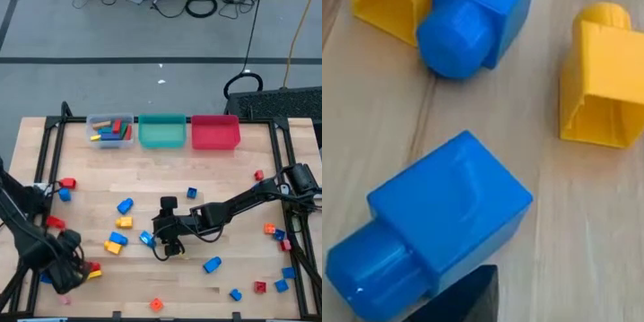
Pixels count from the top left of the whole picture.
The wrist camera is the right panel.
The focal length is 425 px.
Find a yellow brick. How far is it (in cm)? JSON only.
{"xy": [609, 77], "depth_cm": 15.7}
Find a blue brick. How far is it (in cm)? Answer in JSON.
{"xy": [441, 220], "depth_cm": 12.0}
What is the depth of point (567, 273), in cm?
15.5
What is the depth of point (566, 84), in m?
0.177
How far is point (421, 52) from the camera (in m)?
0.167
